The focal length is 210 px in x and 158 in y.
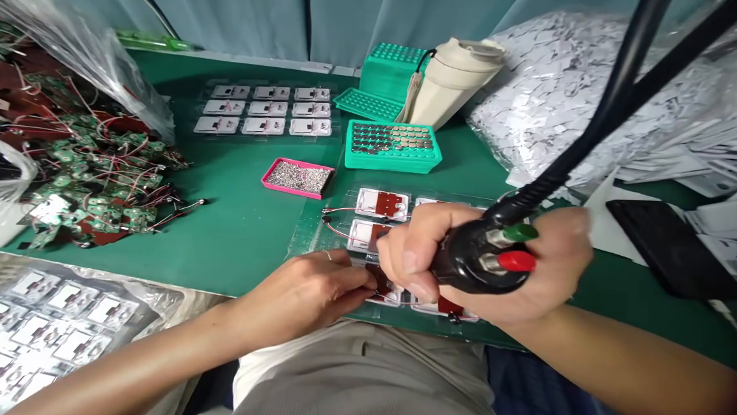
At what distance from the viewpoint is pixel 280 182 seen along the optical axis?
0.906ft

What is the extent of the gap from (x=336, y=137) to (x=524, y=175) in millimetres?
304

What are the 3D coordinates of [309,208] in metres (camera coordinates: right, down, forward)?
(-0.083, 0.002, 0.276)

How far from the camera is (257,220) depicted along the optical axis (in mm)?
249

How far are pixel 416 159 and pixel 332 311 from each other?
0.27 metres

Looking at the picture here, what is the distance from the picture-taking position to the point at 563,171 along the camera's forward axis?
95 mm

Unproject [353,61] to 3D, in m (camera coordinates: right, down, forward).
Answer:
(-0.039, -0.474, 0.492)

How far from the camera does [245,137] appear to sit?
0.30 metres

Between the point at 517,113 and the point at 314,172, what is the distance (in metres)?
0.32

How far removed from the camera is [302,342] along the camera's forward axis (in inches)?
12.04

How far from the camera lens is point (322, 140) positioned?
0.34m

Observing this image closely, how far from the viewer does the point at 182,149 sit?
0.27 meters

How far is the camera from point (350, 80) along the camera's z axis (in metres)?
0.46

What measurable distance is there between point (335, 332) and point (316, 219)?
239 mm

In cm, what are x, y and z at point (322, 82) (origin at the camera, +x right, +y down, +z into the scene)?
(-10.0, -36.5, 43.0)

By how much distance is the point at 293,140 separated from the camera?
0.32m
